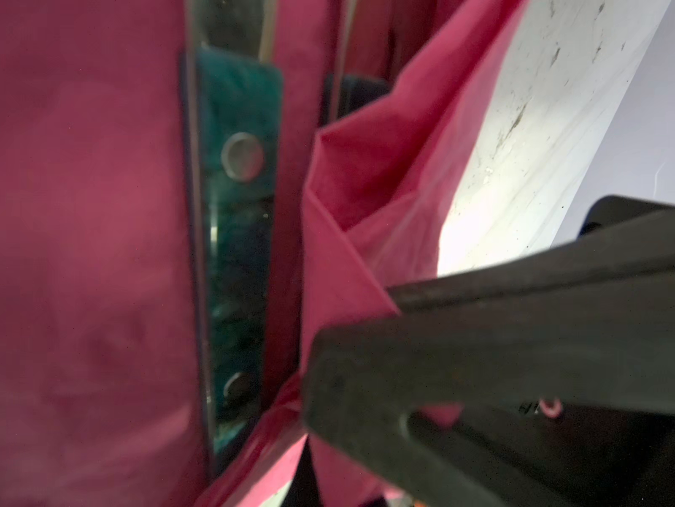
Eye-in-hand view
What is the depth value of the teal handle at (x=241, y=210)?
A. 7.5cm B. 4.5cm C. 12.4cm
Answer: B. 4.5cm
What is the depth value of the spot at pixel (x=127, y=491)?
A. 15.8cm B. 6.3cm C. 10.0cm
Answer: B. 6.3cm
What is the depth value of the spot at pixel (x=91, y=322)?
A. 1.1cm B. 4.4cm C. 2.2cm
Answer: B. 4.4cm
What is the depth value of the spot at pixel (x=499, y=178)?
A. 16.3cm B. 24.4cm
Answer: A. 16.3cm
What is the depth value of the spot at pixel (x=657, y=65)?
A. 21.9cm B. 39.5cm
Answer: B. 39.5cm
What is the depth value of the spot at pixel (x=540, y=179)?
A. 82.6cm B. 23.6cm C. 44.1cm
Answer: B. 23.6cm
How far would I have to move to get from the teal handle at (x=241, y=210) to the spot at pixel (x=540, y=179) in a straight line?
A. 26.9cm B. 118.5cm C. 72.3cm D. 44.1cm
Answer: A. 26.9cm
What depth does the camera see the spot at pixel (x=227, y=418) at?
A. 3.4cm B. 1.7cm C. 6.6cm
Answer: C. 6.6cm
